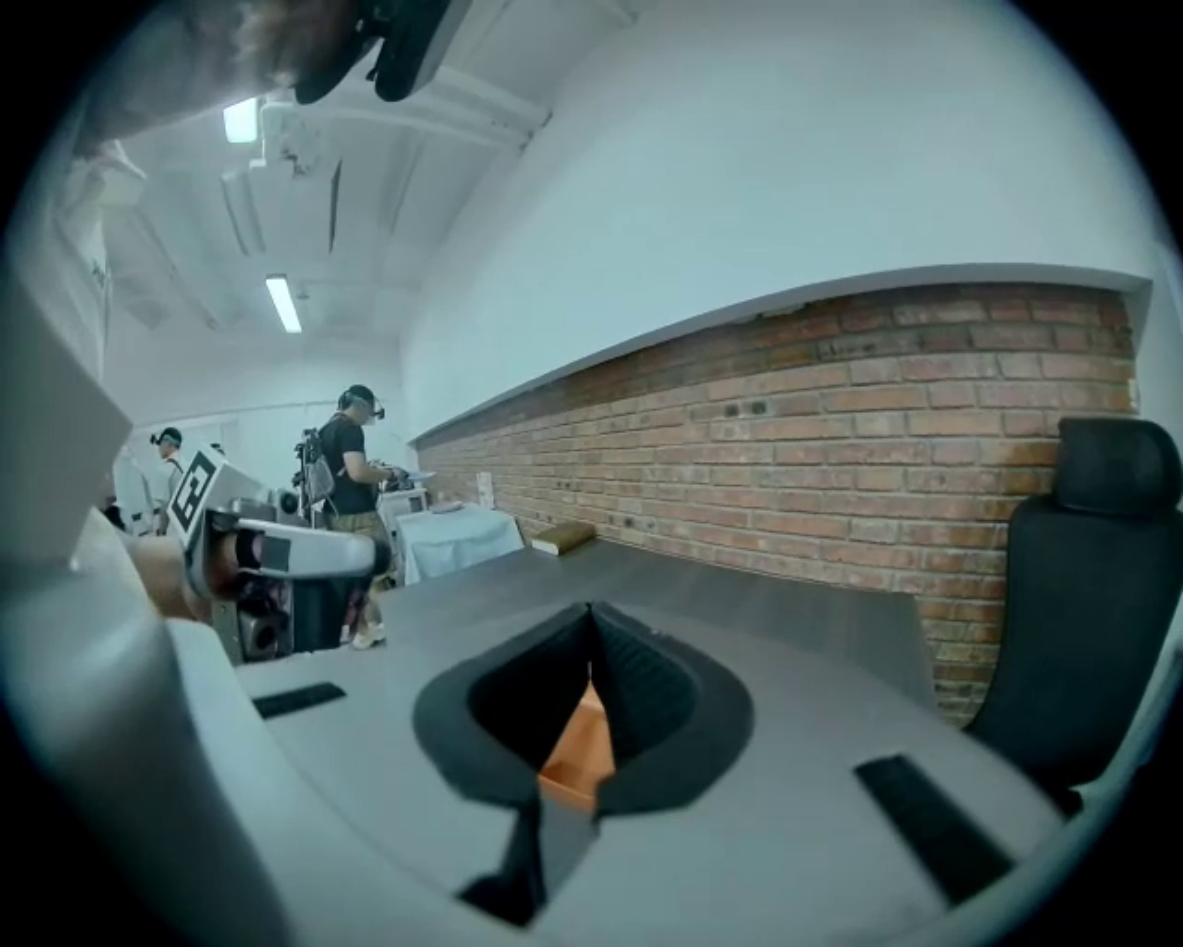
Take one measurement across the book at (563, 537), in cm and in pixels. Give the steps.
Actual span ≈ 21.1 cm
Opposite edges: (540, 549), (588, 525)
Span in pixels = √((588 - 540)² + (549 - 525)²) = 54 px
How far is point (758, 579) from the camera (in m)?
0.628
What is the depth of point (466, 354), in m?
1.564
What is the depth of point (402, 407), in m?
3.590
